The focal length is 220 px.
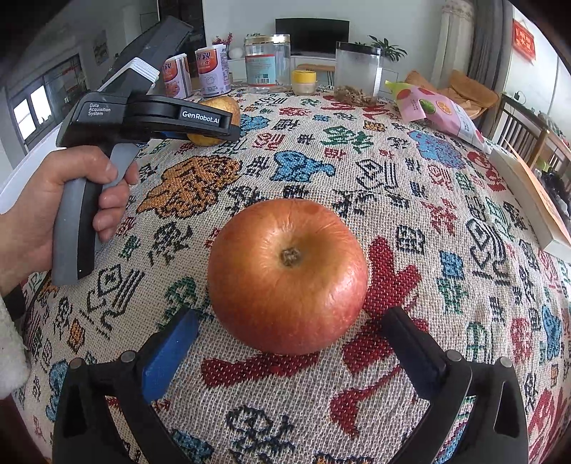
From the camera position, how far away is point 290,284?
6.9 centimetres

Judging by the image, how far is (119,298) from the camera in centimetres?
11.4

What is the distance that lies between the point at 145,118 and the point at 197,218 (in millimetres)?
84

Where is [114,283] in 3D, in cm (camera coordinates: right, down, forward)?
(-12.7, 2.8, 12.1)

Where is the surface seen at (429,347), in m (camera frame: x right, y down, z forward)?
(0.055, 0.039, 0.066)

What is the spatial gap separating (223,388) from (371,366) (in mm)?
75

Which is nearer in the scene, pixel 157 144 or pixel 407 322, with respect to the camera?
pixel 407 322

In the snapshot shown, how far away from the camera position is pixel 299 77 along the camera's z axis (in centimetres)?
31.3

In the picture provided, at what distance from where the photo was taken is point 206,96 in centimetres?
36.5

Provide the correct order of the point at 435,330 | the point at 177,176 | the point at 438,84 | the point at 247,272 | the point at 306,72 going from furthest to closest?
the point at 438,84 > the point at 306,72 > the point at 177,176 > the point at 435,330 > the point at 247,272

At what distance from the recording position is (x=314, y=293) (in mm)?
67

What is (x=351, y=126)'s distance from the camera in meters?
0.250

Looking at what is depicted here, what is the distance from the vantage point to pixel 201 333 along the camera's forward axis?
0.105 m

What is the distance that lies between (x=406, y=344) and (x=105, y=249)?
219mm

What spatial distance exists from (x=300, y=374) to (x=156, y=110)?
167 millimetres

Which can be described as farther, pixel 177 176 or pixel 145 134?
pixel 177 176

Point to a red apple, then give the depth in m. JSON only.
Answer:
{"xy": [287, 275], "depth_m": 0.070}

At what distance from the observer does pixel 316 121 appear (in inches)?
10.14
